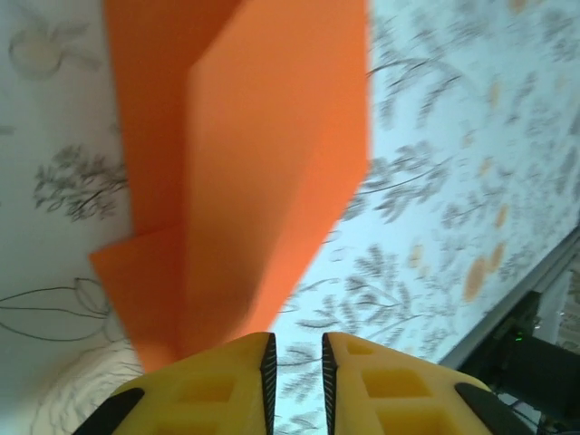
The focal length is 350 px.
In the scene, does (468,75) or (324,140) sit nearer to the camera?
(324,140)

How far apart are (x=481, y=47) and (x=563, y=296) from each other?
0.523 metres

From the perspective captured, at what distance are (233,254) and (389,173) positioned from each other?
88 millimetres

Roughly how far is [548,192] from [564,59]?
13.2 centimetres

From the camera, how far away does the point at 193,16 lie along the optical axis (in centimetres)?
9.1

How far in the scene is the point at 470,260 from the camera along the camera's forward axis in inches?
10.26

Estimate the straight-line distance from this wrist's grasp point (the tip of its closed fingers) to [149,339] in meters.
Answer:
0.045

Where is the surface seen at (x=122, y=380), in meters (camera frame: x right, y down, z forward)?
(-0.049, 0.047, 0.101)

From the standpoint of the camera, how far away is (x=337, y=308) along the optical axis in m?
0.163

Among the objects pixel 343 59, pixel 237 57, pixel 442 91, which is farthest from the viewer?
pixel 442 91

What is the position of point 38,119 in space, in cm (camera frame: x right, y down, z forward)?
(-5.5, -2.1, 7.5)

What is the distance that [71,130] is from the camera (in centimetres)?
7.9

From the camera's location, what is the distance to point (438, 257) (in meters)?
0.221

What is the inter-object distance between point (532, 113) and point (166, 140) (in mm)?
295

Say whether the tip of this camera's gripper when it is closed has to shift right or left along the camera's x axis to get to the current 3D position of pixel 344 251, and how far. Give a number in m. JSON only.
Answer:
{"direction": "right", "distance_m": 0.021}

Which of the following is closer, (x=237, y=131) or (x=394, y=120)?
(x=237, y=131)

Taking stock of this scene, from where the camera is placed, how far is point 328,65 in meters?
0.124

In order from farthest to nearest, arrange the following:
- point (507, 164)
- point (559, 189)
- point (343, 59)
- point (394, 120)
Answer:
point (559, 189) → point (507, 164) → point (394, 120) → point (343, 59)

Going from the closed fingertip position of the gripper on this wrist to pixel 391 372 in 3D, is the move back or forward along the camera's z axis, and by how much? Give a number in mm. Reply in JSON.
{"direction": "back", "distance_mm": 23}

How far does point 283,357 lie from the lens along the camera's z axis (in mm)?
145

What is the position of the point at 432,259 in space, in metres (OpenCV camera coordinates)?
(0.086, 0.026, 0.217)

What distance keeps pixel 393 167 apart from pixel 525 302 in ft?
1.071

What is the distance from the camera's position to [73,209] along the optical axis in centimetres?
8.3

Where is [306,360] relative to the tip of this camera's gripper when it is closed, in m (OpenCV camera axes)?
(0.004, 0.029, 0.062)

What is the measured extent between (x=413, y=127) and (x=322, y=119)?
0.064m

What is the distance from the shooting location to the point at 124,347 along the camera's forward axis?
0.099 m

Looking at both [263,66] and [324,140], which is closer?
[263,66]
